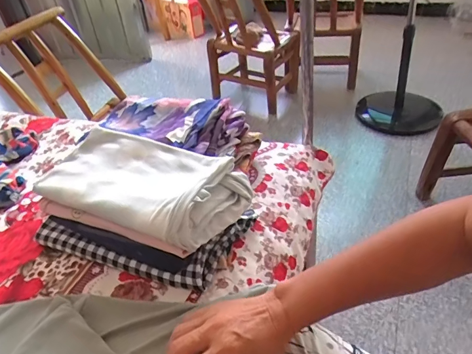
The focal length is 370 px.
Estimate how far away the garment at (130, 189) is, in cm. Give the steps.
Edge pixels: (69, 153), (239, 216)
Physical size ≈ 25.4 cm
Size in the image = sqrt((239 - 69)^2 + (216 - 153)^2) = 181 px
Depth = focal length * physical size / size in the image = 370 * 25.4 / 181 = 51.9 cm
